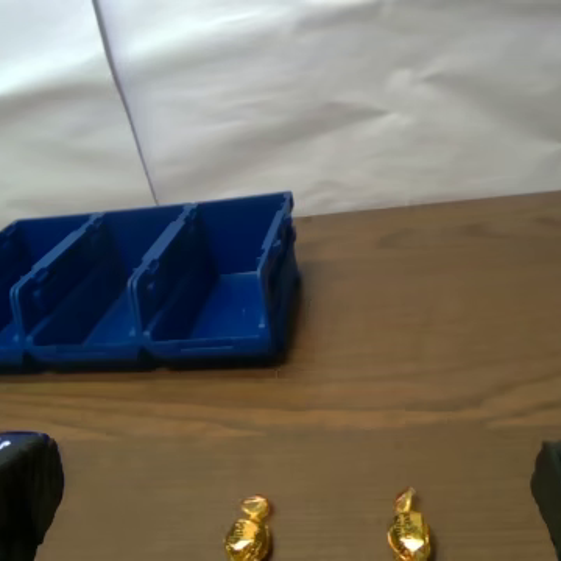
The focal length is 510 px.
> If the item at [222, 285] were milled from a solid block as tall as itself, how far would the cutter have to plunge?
roughly 8 cm
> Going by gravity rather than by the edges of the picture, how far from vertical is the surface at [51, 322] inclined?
roughly 7 degrees
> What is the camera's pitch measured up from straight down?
roughly 61 degrees
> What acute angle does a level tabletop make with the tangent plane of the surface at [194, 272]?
roughly 89 degrees
